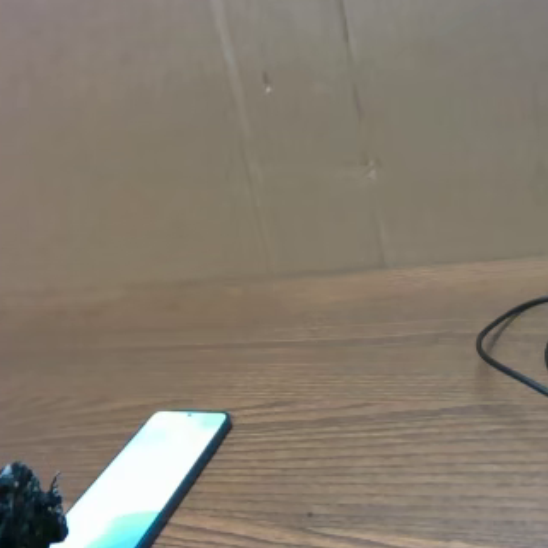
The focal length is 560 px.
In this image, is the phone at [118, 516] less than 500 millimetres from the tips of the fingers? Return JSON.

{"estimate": true}

